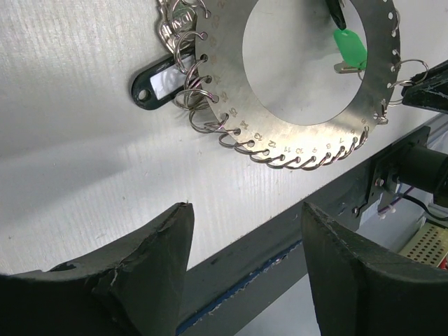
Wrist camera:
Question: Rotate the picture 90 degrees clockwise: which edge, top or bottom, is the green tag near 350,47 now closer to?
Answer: bottom

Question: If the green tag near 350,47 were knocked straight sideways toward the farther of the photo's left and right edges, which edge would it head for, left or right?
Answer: left

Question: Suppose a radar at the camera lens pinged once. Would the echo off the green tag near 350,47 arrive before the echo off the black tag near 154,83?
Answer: no

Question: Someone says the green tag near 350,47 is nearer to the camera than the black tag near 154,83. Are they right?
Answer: no

